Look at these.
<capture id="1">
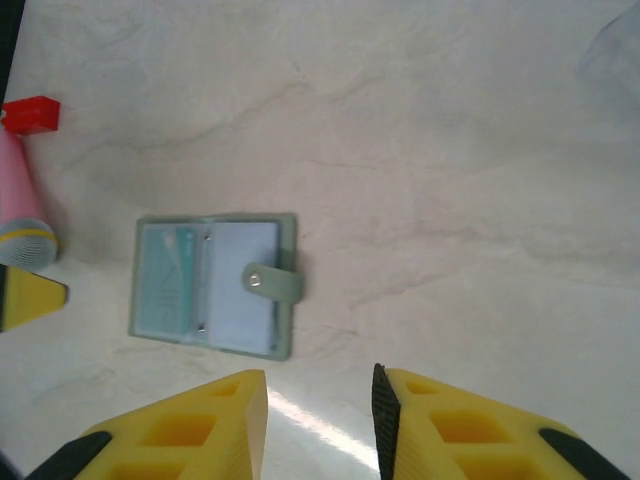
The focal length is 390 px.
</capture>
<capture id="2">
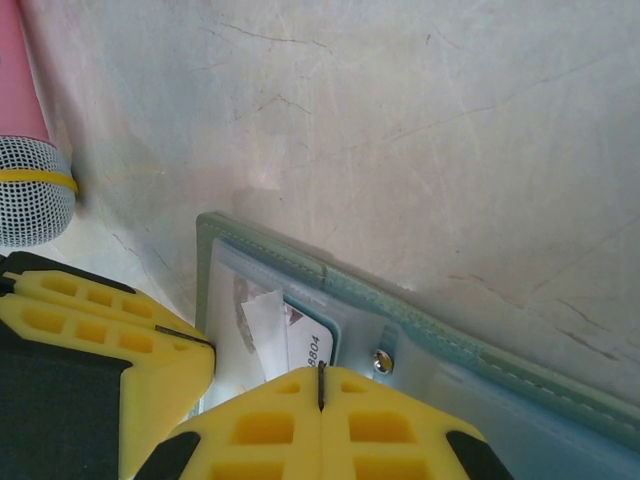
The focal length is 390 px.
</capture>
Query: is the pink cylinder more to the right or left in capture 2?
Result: left
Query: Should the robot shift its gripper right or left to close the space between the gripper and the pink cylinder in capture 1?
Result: left
